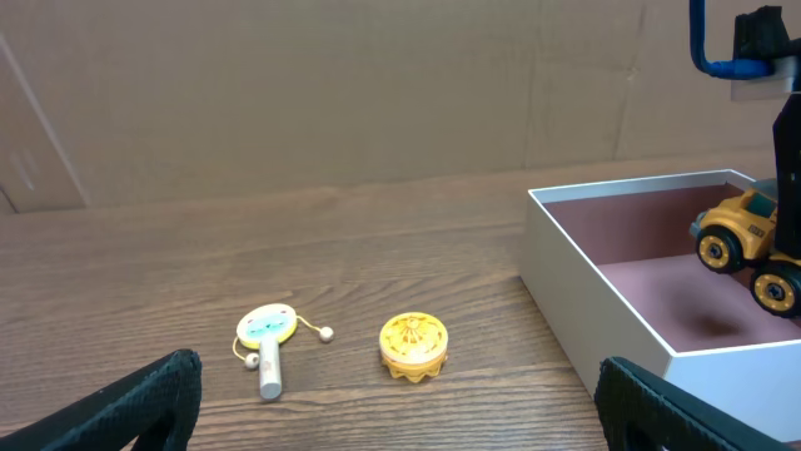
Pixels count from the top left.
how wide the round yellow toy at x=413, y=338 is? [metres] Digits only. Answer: 0.048
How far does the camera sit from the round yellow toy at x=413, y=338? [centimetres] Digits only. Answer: 30.5
